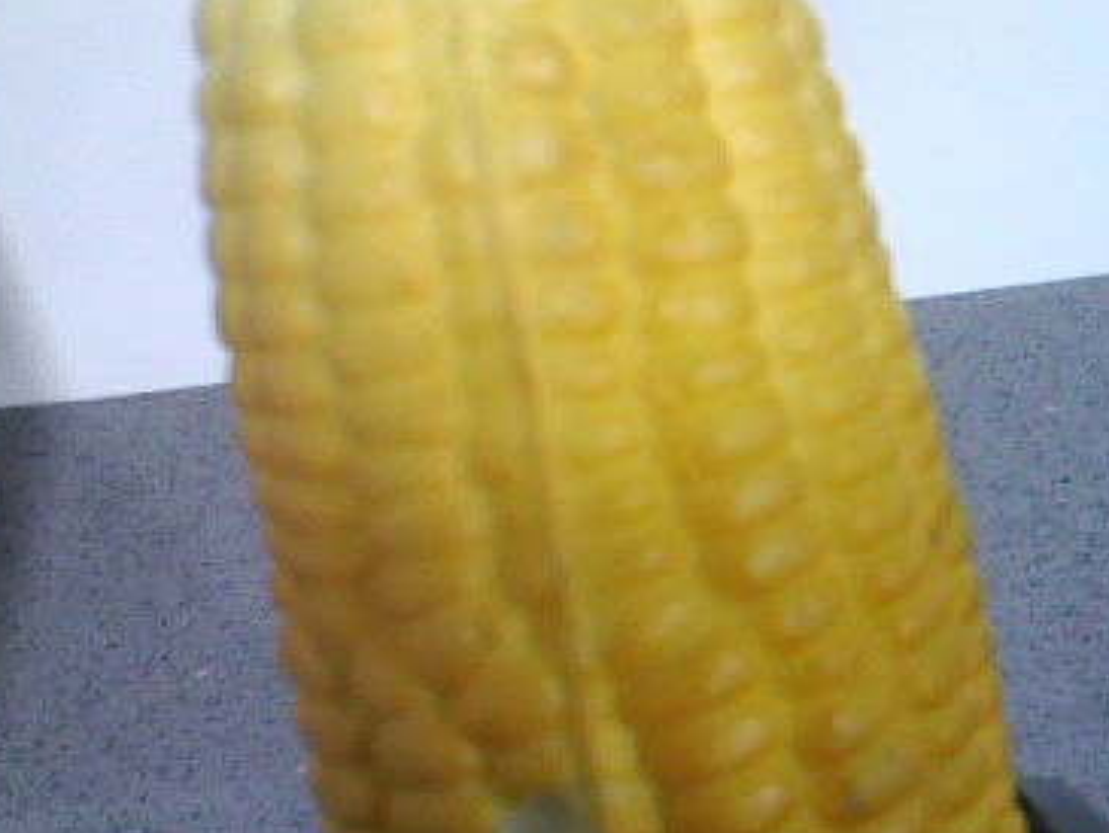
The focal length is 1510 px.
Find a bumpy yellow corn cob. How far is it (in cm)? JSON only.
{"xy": [636, 646], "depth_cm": 8.7}
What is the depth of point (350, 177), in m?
0.09
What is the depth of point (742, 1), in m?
0.09
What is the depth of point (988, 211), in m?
0.58
